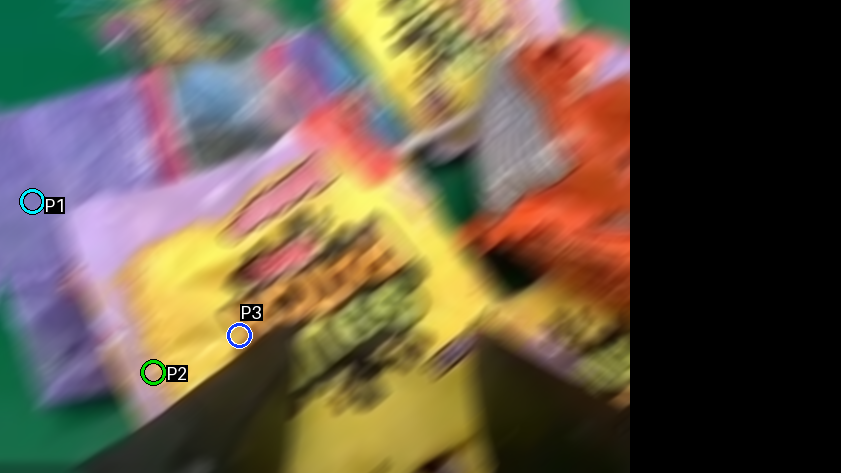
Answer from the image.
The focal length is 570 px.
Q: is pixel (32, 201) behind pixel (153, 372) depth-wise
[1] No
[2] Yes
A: 2
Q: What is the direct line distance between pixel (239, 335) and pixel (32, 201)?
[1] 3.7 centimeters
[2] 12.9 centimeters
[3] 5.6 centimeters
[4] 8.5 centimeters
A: 3
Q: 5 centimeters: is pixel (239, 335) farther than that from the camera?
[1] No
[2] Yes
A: 2
